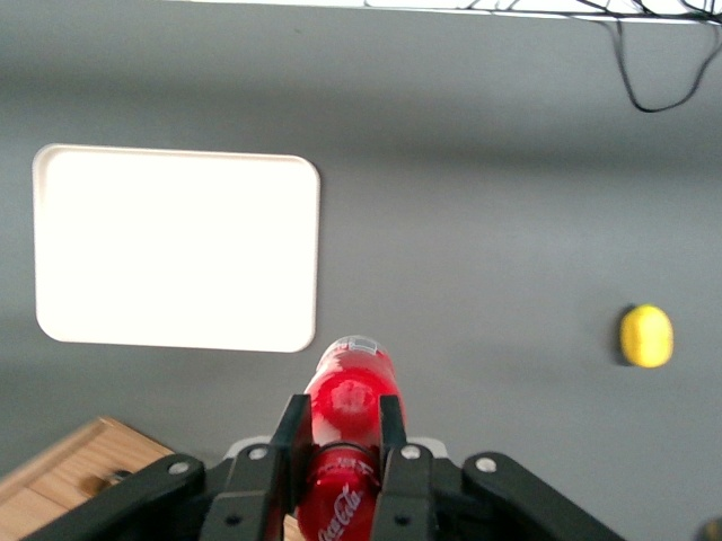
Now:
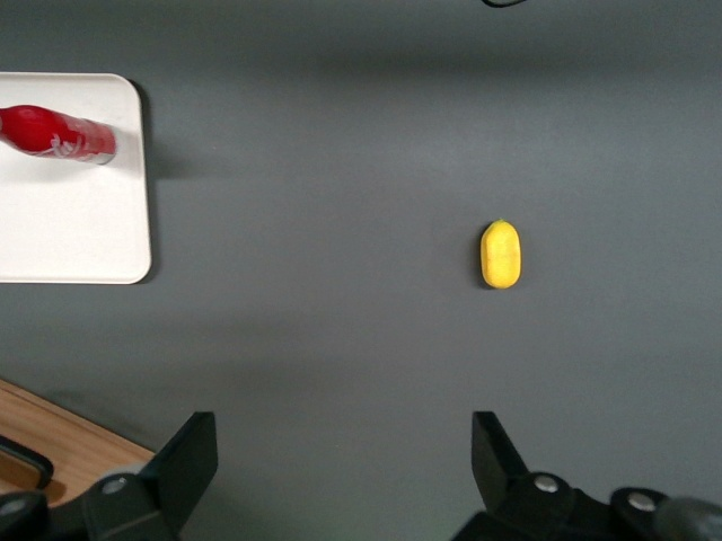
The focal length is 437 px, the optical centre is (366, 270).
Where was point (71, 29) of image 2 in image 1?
[260, 114]
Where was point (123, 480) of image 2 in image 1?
on the gripper
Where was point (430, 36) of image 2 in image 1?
[586, 134]
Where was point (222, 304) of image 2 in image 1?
hidden
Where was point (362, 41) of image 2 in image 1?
[525, 135]
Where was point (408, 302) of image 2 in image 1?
[552, 374]
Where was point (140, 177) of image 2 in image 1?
[313, 250]
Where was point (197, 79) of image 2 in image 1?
[372, 162]
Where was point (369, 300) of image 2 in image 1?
[515, 371]
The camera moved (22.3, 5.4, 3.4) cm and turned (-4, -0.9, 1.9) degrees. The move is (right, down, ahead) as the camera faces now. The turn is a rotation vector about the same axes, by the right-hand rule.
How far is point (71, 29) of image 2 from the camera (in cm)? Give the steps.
Same point in image 1: (260, 114)
Lens distortion: small
With the camera's turn undone = (260, 114) rotated by (4, 0.9, -1.9) degrees = (259, 83)
Parallax in x = 259 − 71 = 188 px
Pixels from centre = 259 − 366 = -107 px
Depth = (focal length × move right − pixels from centre × move ahead) / parallax = (437 × 22.3 − (-107) × 3.4) / 188 = (9745.1 − (-363.8)) / 188 = 10108.9 / 188 = 53.8 cm
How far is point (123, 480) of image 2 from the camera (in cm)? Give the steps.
Same point in image 1: it moves with the camera, so can't triangulate
Estimated depth ≈ 9.8 cm
